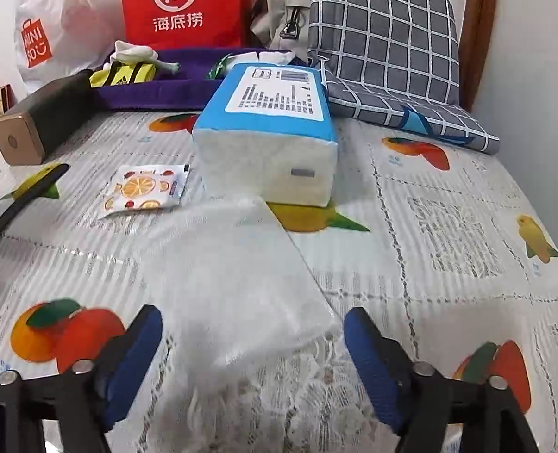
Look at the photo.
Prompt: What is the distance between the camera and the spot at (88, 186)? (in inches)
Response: 7.9 inches or so.

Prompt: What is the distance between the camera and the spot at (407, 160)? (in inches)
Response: 10.3 inches or so.

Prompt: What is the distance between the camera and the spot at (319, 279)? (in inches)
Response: 6.2 inches or so.

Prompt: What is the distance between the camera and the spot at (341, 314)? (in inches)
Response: 5.6 inches or so.

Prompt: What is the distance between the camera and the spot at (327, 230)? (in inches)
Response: 7.2 inches or so.

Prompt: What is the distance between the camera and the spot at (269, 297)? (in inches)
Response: 5.8 inches or so.

